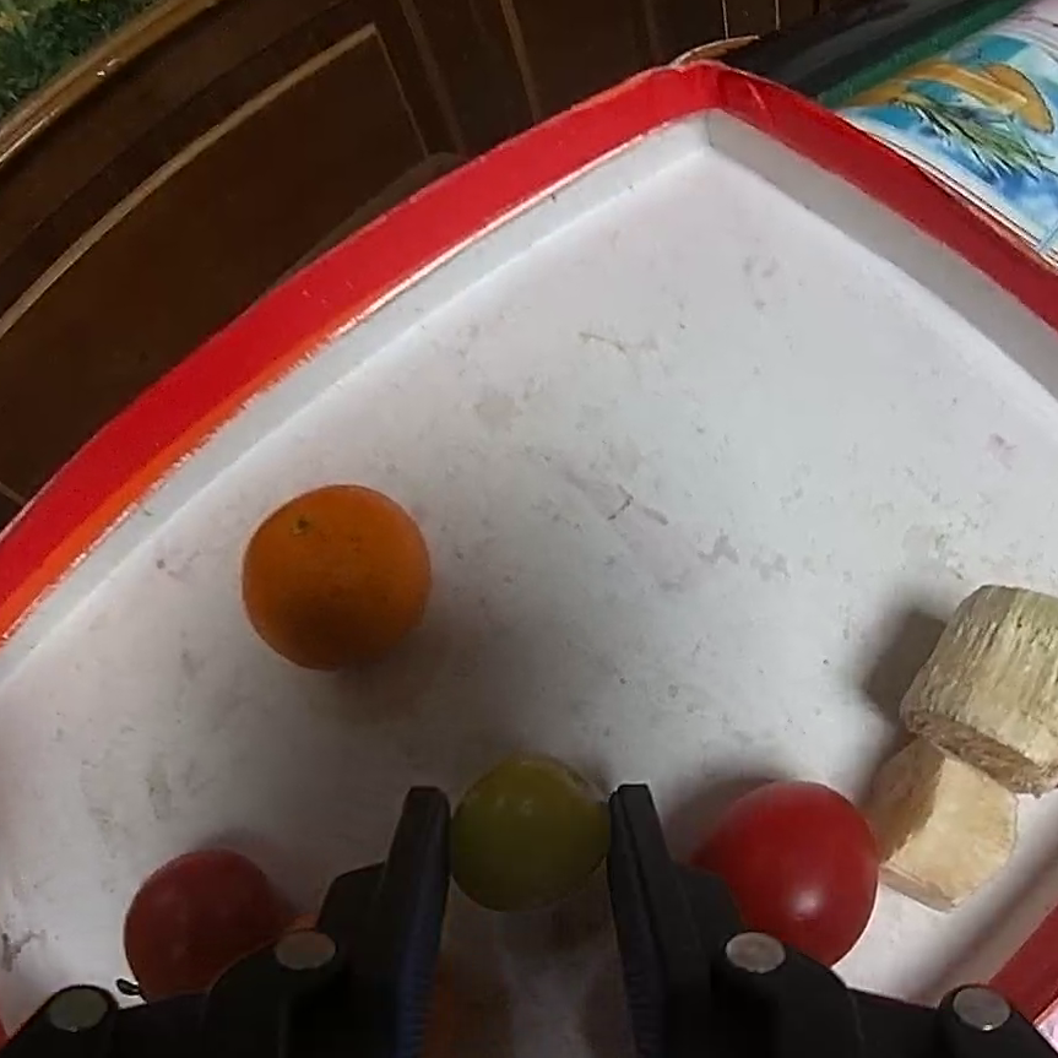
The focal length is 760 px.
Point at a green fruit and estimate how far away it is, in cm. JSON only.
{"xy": [527, 835], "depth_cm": 10.7}
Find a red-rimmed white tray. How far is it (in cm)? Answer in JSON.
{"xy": [704, 392], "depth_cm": 15.5}
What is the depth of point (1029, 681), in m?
0.10
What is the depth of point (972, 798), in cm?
10.1
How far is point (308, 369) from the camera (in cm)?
16.9
